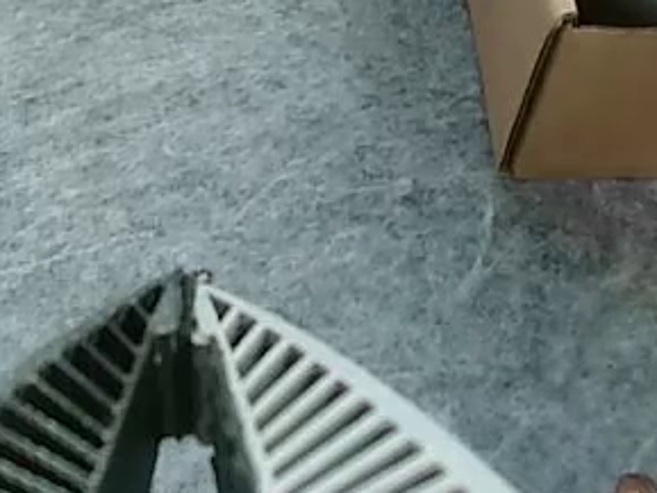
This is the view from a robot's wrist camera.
(1) Between pixel (14, 396) and pixel (26, 407), what's the distance in cm? Just the number.
Solution: 0.3
(2) At what distance from the camera does pixel (537, 282) appear in cm? Just the number.
Solution: 21.1
(3) how far away is pixel (394, 151) from the camera in this shot
Report lengths in cm. Just the number.
Solution: 22.5
(4) Now find how far pixel (117, 117) is from pixel (226, 441). Report lengths in cm. Just the number.
Solution: 13.2
(5) How far does pixel (117, 117) lie from the point of view of this shot in cm? Just the number.
Solution: 22.7
(6) Is pixel (26, 407) more in the foreground than pixel (14, 117)?
Solution: Yes
(7) Depth to pixel (226, 441), please. Report lengths in cm. Just the number.
Solution: 11.0
